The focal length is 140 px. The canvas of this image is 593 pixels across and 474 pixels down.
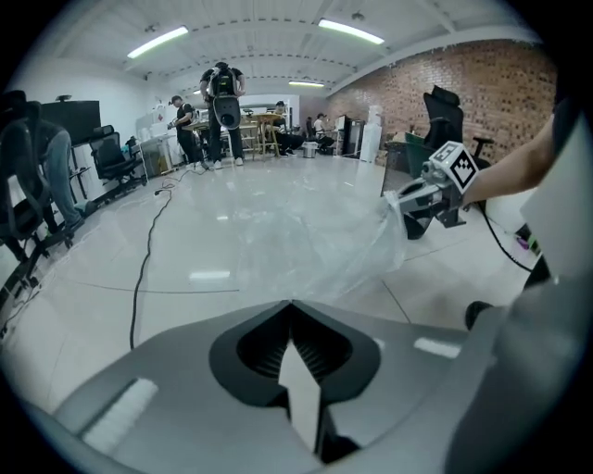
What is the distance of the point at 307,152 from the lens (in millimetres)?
2537

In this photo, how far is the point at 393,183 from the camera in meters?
0.366

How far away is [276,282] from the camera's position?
0.871 feet

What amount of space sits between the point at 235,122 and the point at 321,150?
330.8 cm

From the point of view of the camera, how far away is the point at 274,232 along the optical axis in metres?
0.406

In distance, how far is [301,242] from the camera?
0.371 m

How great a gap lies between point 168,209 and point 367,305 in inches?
35.57

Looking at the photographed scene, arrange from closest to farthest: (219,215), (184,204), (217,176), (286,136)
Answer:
(219,215)
(184,204)
(217,176)
(286,136)

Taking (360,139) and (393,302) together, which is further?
(360,139)

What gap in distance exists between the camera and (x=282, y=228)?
1.400ft

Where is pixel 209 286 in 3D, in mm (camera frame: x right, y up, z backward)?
(-168, -104, -251)

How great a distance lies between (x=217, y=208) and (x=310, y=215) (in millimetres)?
400

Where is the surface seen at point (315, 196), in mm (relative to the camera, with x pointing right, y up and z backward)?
(110, 189, -657)

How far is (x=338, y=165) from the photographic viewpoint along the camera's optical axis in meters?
1.791

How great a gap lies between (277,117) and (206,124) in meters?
1.118

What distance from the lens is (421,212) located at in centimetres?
25.0

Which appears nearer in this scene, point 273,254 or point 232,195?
point 273,254

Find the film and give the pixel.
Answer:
(315, 235)
